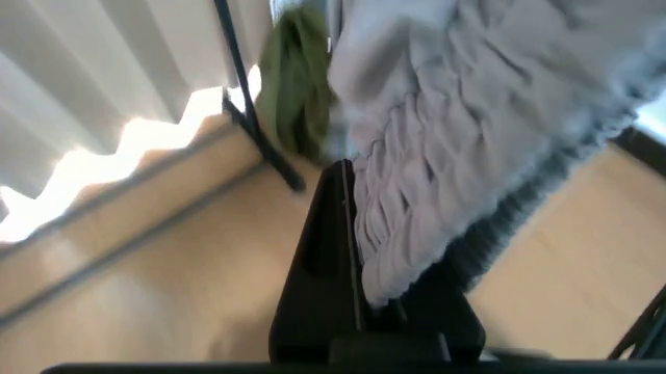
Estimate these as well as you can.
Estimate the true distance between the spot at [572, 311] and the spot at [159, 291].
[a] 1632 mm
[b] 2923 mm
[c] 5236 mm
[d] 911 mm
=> [d] 911 mm
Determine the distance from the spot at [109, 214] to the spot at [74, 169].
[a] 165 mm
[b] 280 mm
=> [a] 165 mm
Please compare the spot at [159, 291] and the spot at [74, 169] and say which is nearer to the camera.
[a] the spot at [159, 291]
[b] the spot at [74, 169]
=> [a] the spot at [159, 291]
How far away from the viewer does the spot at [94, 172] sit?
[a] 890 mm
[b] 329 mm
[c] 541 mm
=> [a] 890 mm
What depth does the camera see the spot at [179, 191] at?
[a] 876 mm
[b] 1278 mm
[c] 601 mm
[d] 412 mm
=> [a] 876 mm
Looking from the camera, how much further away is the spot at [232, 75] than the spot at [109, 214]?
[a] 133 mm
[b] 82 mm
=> [a] 133 mm
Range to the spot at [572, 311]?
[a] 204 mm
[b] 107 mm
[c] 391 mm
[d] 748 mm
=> [d] 748 mm
